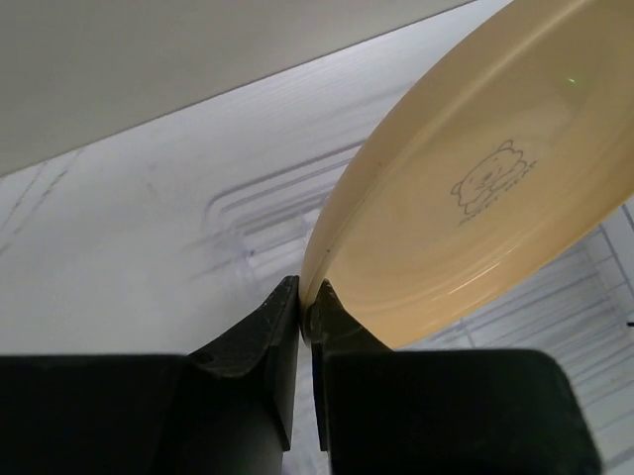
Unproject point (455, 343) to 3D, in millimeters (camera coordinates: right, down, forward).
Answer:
(142, 106, 405)

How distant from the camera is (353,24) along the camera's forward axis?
0.396 m

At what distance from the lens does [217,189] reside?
39.5 cm

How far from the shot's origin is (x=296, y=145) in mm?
410

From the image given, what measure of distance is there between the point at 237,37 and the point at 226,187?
0.139 metres

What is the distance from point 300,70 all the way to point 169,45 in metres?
0.150

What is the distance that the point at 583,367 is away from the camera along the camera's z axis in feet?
1.375

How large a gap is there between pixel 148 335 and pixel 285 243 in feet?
0.524

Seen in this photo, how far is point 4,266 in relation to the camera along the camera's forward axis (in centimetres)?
36.3

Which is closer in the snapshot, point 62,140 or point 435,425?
point 435,425

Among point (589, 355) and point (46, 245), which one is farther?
point (589, 355)

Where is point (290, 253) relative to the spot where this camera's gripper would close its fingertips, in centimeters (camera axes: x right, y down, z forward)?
(-2.4, -0.5, 24.6)

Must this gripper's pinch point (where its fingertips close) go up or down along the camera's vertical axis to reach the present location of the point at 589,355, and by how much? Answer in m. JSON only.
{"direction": "down", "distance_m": 0.108}

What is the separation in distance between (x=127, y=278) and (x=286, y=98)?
9.70 inches

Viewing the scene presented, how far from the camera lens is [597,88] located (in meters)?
0.153

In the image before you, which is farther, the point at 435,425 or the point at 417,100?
the point at 417,100

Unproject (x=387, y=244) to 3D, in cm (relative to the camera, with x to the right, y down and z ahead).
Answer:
(2.9, 0.1, 16.6)

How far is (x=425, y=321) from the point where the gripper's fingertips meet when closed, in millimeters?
107

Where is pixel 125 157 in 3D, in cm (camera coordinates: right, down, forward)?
(-19.6, -8.6, 38.9)

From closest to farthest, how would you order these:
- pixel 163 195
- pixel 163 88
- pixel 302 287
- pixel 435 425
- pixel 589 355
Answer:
pixel 435 425, pixel 302 287, pixel 163 88, pixel 163 195, pixel 589 355

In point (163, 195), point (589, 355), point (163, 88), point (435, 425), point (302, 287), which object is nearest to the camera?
point (435, 425)

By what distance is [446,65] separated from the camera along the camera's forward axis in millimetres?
88

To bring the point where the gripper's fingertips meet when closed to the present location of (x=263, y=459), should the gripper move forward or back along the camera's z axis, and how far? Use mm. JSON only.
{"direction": "back", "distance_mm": 75}

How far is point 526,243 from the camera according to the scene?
0.227 metres

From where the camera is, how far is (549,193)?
0.676 feet

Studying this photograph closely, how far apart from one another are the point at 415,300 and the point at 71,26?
28.9 cm

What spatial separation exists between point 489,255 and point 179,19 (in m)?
0.282
